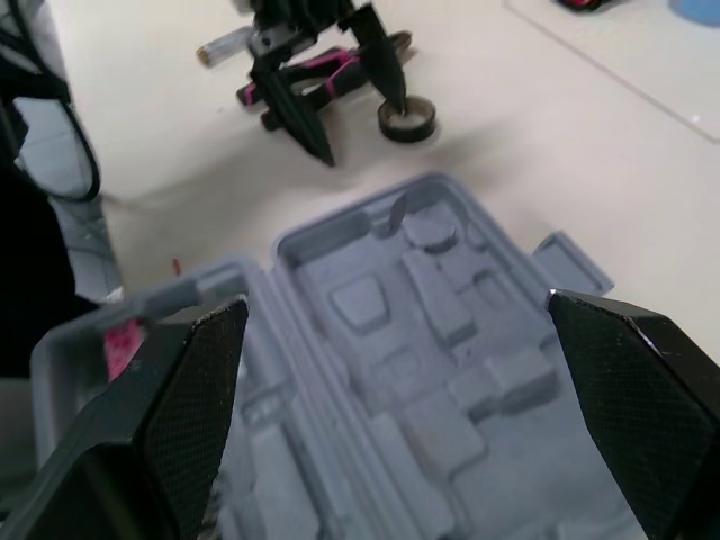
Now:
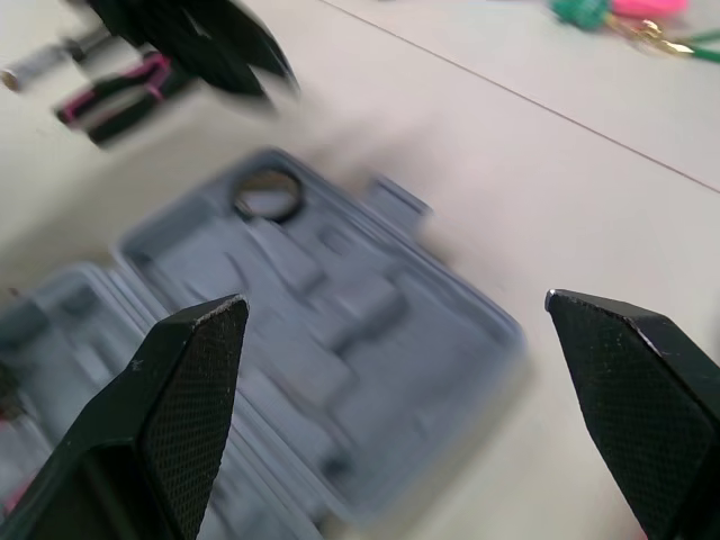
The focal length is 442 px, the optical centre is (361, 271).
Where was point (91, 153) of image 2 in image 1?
[264, 142]
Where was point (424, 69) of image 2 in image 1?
[620, 109]
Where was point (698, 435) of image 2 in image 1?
on the gripper
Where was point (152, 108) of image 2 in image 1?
[324, 104]
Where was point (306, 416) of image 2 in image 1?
[429, 480]
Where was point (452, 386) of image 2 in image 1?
[598, 499]
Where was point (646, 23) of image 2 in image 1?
out of view
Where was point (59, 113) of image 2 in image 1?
[241, 95]
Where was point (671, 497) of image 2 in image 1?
on the gripper
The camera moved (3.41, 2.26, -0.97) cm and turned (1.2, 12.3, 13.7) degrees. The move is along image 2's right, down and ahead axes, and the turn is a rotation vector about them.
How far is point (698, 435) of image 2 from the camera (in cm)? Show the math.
Same point in image 1: it moves with the camera, so can't triangulate
Estimated depth ≈ 5.8 cm
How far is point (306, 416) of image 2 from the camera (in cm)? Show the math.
Same point in image 1: (429, 480)
Lens distortion: small
With the camera's turn undone = (429, 480) rotated by (-1.2, -12.3, -13.7) degrees = (383, 476)
Parallax in x = 383 - 306 = 77 px
Pixels from centre = 383 - 361 = 22 px
Depth = (focal length * move right - pixels from centre * move ahead) / parallax = (442 * 3.41 - 22 * (-0.97)) / 77 = (1507.22 - (-21.34)) / 77 = 1528.56 / 77 = 19.9 cm
